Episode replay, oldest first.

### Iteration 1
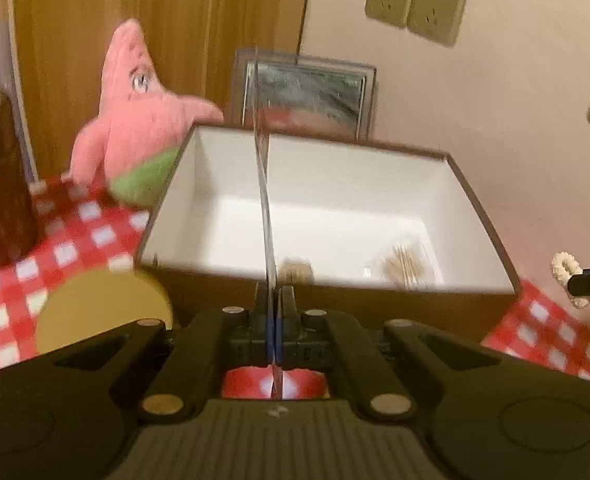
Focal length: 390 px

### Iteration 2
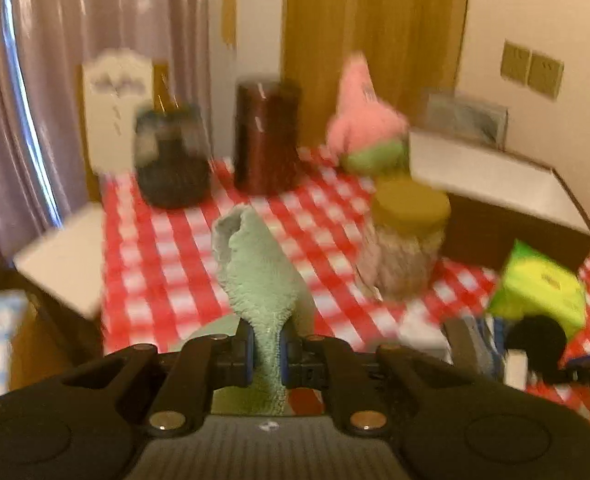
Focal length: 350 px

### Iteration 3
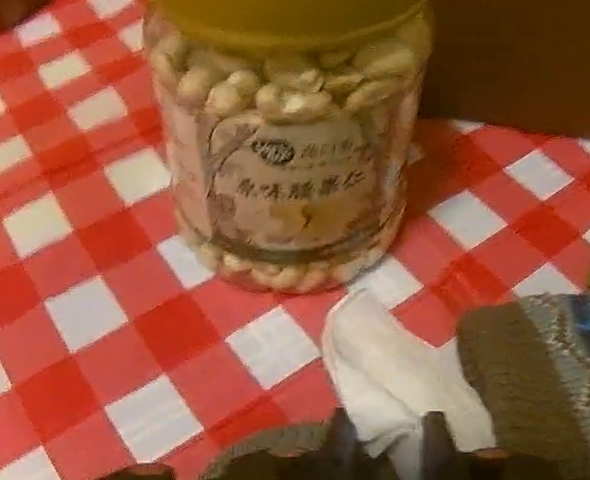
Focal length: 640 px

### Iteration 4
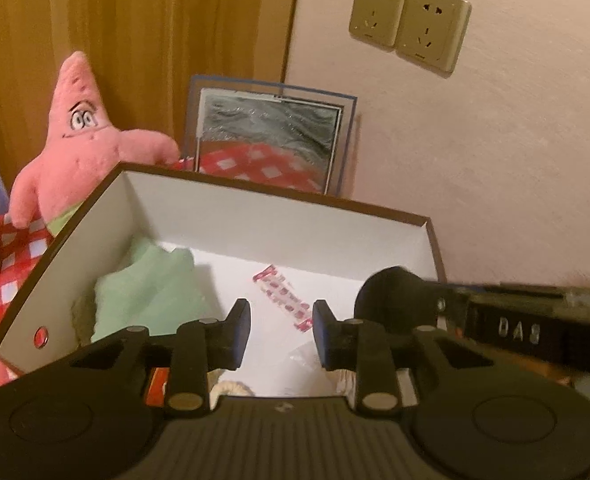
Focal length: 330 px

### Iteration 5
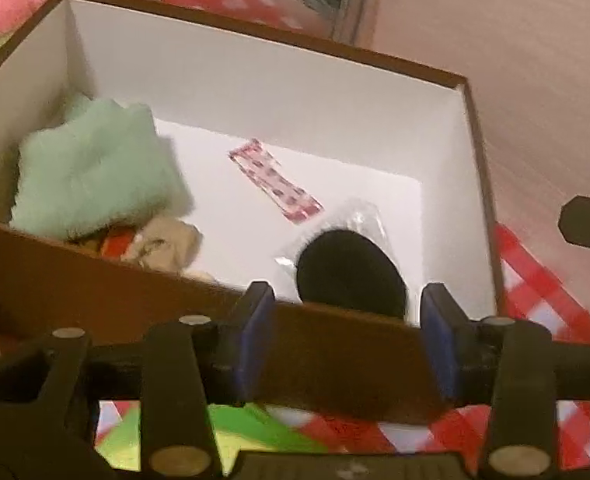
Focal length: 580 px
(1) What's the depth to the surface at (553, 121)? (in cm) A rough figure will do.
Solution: 43 cm
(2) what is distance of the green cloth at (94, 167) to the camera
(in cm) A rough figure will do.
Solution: 40 cm
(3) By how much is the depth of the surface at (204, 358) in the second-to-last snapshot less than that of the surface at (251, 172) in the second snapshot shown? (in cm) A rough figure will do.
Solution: 48 cm
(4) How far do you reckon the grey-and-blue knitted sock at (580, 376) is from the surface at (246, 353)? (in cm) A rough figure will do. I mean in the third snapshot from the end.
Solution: 12 cm
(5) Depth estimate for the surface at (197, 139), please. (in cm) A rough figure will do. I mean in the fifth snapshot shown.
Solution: 50 cm
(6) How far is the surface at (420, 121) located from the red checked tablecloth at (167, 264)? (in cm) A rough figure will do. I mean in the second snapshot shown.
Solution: 61 cm
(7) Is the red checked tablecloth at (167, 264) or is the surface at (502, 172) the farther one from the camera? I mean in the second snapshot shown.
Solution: the surface at (502, 172)
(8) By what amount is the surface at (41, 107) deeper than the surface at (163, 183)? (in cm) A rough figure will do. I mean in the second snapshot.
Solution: 56 cm
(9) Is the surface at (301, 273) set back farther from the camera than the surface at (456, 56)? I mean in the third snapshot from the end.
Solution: no
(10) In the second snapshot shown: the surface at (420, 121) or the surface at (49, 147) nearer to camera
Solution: the surface at (420, 121)
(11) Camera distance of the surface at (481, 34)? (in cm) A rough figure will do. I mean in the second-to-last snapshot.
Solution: 24 cm
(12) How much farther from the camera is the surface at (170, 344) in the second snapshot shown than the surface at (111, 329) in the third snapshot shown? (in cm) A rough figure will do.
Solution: 10 cm
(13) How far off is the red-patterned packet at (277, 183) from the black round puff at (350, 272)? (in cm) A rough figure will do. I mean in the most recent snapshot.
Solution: 12 cm
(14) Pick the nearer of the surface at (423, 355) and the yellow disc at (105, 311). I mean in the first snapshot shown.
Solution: the surface at (423, 355)
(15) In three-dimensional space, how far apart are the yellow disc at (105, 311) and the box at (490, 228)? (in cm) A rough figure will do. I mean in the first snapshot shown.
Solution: 37 cm
